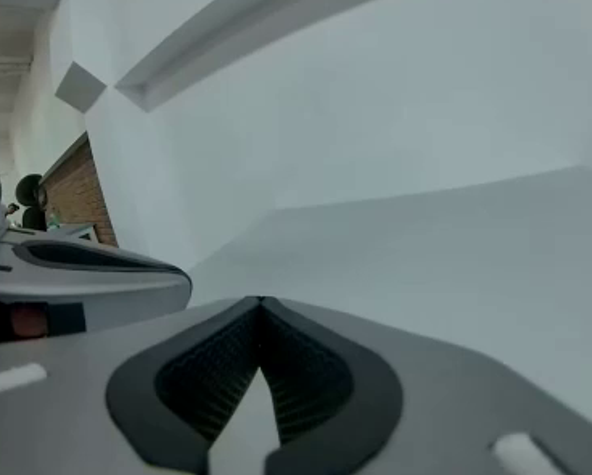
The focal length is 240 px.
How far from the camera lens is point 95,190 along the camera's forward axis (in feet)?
5.313

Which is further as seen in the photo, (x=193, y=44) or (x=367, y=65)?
(x=193, y=44)

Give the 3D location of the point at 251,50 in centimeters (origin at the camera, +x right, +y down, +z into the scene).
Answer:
(-14.5, -64.0, 66.8)

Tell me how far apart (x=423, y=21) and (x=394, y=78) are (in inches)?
7.12

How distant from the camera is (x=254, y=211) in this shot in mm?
955

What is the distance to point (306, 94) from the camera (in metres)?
0.675

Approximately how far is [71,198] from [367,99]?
2901 mm

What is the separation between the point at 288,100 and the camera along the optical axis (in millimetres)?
706

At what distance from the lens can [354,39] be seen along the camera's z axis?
0.544 metres

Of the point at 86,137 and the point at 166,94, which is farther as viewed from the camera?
the point at 86,137

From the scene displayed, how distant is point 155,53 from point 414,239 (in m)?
1.092

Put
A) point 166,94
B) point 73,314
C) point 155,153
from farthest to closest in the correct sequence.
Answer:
point 155,153 → point 166,94 → point 73,314

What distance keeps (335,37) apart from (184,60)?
0.668 m

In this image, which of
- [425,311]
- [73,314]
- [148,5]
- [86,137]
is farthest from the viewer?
[86,137]

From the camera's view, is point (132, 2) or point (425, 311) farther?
point (132, 2)

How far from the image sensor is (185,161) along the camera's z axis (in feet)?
3.318

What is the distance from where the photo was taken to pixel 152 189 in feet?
3.530

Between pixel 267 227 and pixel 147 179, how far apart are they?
762 mm

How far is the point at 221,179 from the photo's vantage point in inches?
37.83

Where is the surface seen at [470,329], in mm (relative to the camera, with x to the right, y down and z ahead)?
(195, 111, 251)

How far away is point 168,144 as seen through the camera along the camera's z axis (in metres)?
1.017

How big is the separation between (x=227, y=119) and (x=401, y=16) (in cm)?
69.2

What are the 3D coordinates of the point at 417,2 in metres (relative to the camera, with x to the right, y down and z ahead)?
(0.357, -0.602, 0.431)
